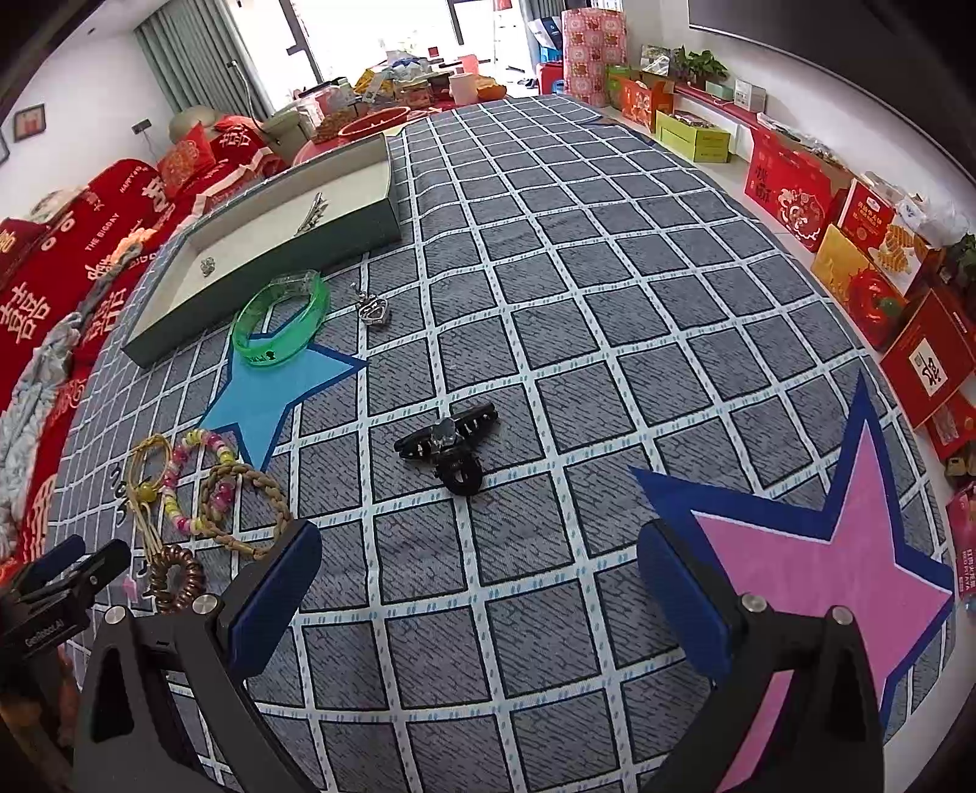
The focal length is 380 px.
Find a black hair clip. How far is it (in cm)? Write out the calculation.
Position in the image: (445, 444)
Opposite edges: (440, 420), (473, 493)
Span in pixels = √((473 − 440)² + (493 − 420)²) = 80 px
Actual span ≈ 3.1 cm
Distance = focal length × actual span ÷ span in pixels = 380 × 3.1 ÷ 80 = 14.7 cm
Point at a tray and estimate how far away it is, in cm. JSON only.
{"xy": [249, 238], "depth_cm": 32.0}
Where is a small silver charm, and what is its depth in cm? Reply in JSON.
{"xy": [374, 309], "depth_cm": 20.4}
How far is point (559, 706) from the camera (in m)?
0.099
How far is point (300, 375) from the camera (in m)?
0.197
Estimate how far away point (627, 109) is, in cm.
156.9
